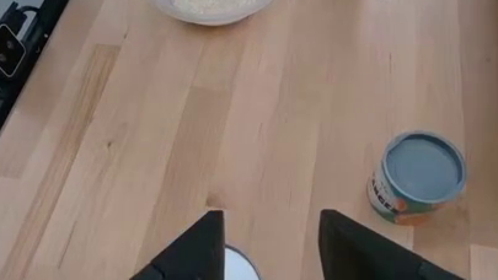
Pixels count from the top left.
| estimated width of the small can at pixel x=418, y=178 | 3.2 inches |
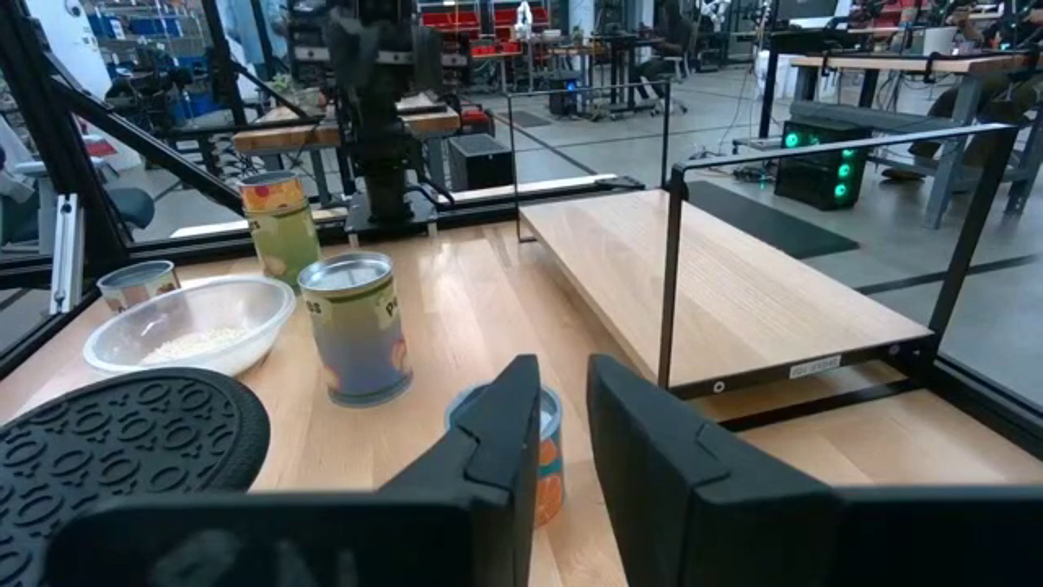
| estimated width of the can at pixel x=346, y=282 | 2.4 inches |
